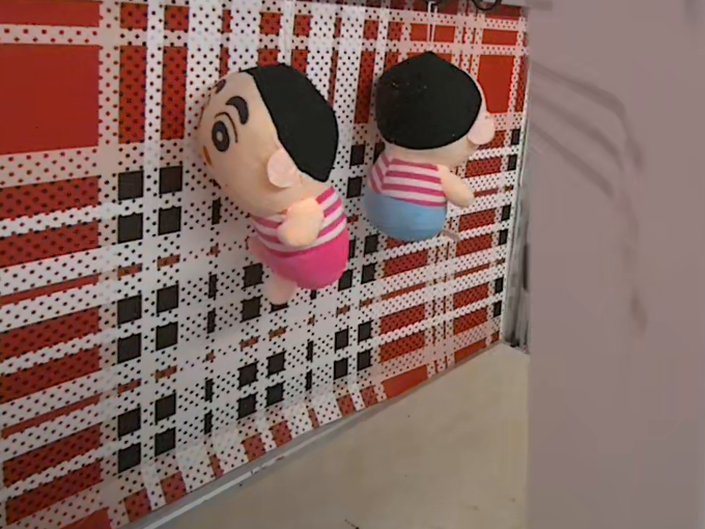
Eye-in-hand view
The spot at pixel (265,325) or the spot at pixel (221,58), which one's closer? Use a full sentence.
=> Comparing the spot at pixel (221,58) and the spot at pixel (265,325), the smaller distance from the camera belongs to the spot at pixel (221,58).
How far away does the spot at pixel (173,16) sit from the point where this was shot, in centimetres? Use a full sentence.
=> The spot at pixel (173,16) sits 60.7 cm from the camera.
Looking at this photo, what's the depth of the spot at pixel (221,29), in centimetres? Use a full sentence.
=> The camera is separated from the spot at pixel (221,29) by 63.4 cm.
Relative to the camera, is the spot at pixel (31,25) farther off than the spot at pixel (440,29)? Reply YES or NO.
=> NO
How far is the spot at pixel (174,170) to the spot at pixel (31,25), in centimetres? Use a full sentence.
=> The Euclidean distance from the spot at pixel (174,170) to the spot at pixel (31,25) measures 14.4 cm.
